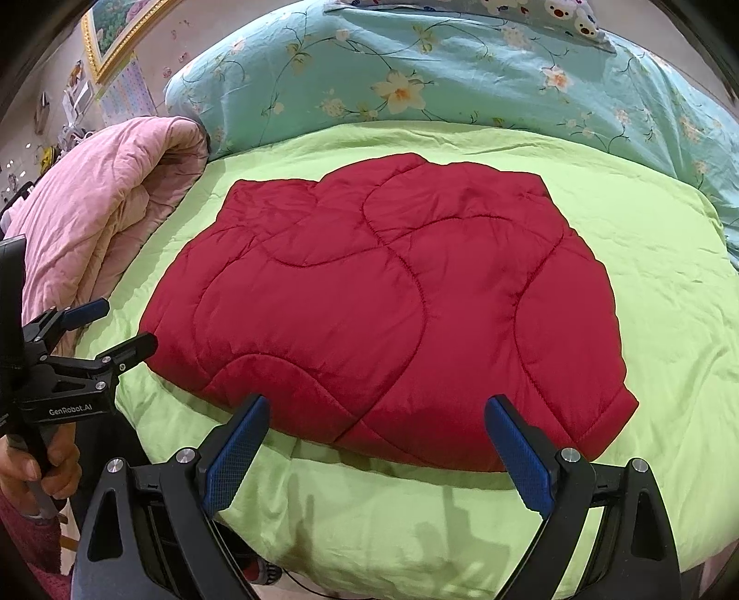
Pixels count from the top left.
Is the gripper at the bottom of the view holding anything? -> No, its two jaws are open and nothing is between them.
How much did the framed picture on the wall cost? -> Can't tell from the photo.
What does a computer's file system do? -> It organizes how files are stored, named and found on a storage device.
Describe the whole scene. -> A red quilted item lies on a bed with a light green sheet, with floral turquoise bedding behind it and a pink quilted cover to the left. Black gripper jaws with blue pads reach in from the bottom, and a hand holds another black gripper at the left edge. A framed picture hangs on the wall at the upper left.
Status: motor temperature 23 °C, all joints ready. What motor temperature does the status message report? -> 23 °C
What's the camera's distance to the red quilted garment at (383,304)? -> 7.1 inches
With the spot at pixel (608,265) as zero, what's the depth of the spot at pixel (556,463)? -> -7.6 inches
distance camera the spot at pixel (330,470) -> 8.0 inches
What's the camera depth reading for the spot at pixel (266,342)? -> 7.3 inches
